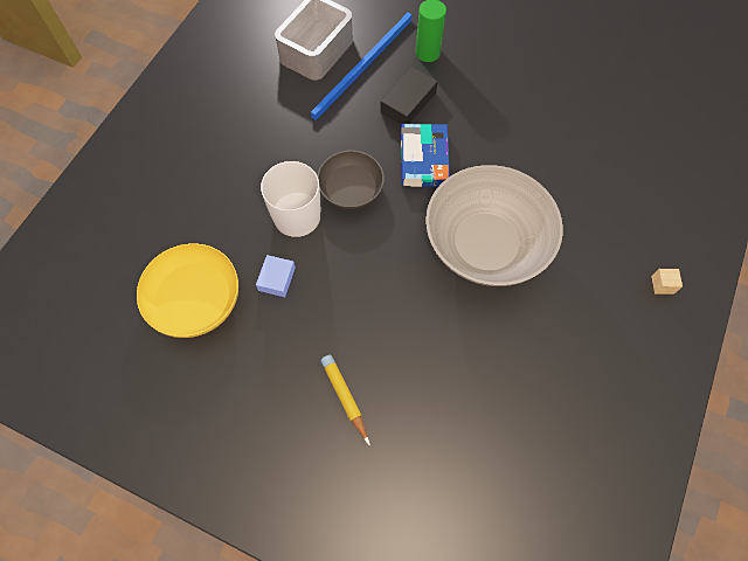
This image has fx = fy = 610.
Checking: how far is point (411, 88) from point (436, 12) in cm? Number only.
11
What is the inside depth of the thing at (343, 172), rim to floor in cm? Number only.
2
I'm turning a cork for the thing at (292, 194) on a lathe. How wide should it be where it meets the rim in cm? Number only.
7
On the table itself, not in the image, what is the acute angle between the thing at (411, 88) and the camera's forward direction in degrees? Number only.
35
